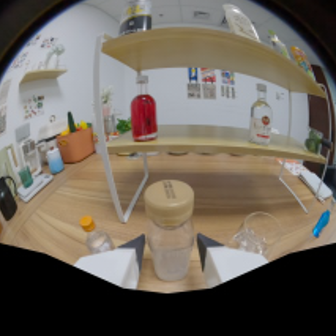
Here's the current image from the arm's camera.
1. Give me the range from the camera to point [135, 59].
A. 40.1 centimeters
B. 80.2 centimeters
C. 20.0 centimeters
C.
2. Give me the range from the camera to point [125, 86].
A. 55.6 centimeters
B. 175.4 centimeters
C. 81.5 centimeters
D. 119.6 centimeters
B.
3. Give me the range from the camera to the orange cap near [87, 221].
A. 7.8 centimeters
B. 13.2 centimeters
B.
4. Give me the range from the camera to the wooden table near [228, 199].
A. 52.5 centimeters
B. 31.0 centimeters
B.
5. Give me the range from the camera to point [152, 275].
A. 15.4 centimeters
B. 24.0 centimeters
A.
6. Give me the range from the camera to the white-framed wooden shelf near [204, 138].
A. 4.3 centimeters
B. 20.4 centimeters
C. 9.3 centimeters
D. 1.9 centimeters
B.
